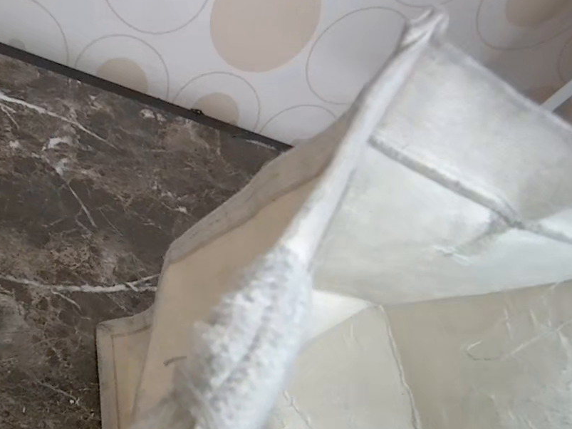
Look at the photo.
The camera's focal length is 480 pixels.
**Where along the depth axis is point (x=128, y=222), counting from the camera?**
0.405 metres

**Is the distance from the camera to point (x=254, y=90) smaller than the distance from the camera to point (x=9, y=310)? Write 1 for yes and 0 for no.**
0

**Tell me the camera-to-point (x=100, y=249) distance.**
0.375 metres

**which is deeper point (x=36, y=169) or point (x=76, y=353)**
point (x=36, y=169)

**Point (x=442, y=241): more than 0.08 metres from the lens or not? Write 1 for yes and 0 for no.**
1

